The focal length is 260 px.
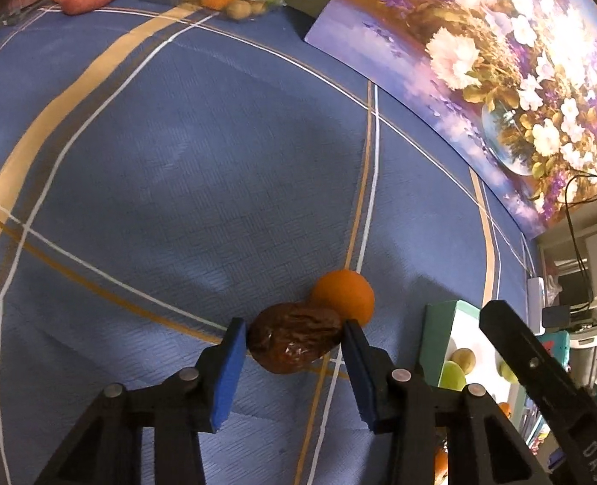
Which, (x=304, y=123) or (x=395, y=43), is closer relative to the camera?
(x=304, y=123)

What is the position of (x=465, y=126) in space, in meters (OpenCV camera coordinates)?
(0.224, -0.158, 0.276)

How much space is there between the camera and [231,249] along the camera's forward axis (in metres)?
0.14

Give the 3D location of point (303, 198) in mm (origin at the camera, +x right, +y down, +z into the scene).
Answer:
(3, -28, 164)

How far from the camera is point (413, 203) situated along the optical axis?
216 mm

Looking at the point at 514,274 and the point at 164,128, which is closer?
the point at 164,128

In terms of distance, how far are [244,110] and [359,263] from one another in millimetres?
132

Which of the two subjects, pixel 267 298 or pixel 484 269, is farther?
pixel 484 269

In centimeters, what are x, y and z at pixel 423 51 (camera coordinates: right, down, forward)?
(14.1, -21.7, 21.2)

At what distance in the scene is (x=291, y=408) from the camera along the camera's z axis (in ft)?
0.41

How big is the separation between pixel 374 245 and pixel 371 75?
0.21 metres

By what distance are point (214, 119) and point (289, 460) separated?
8.56 inches

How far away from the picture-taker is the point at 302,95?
0.19 metres

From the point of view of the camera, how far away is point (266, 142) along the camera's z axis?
16.3 centimetres

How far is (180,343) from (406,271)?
165 mm

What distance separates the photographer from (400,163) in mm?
224

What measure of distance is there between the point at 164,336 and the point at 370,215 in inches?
6.12

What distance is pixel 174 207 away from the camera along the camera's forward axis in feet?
0.42

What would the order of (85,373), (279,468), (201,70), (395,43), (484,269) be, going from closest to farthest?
(85,373) → (279,468) → (201,70) → (395,43) → (484,269)

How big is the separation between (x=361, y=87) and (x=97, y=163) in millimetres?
252

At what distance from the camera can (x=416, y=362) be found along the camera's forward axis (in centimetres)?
17.6

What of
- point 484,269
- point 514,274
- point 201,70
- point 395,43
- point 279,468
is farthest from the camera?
point 514,274

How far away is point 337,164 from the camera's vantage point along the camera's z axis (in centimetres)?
18.6
